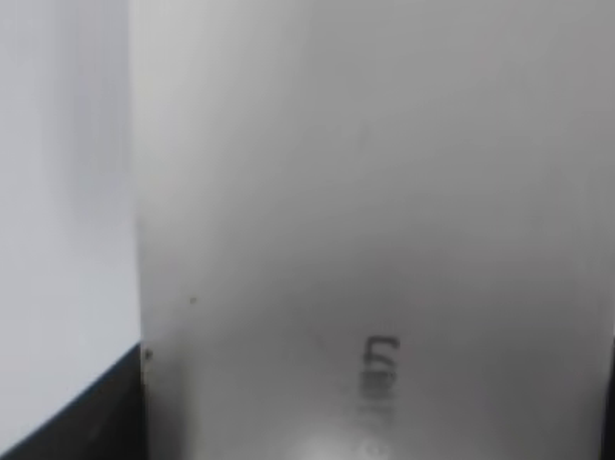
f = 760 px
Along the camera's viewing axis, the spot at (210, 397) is 10.1 cm out.
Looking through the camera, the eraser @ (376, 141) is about 9.5 cm away.
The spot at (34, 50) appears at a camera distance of 15.8 cm.
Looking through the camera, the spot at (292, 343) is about 10.1 cm away.
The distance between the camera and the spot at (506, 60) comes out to 9.2 cm.
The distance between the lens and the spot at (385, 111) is 9.5 cm.
